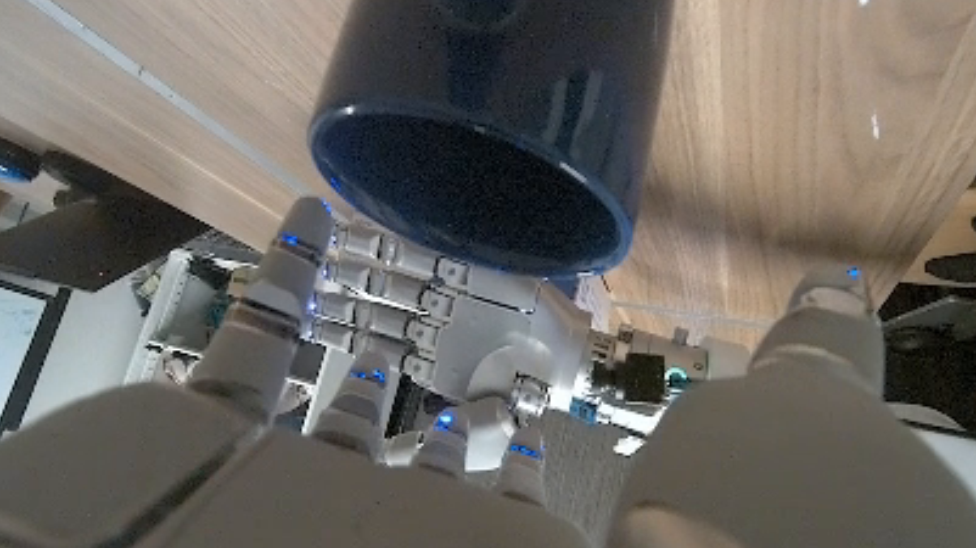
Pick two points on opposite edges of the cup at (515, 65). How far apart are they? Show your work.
Physical size ≈ 7.0 cm
Edge pixels: (342, 33), (658, 92)
Size in pixels = √((658 − 342)² + (92 − 33)²) = 321 px
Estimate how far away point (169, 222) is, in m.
0.732
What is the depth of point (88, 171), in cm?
73.9
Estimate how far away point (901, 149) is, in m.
0.236
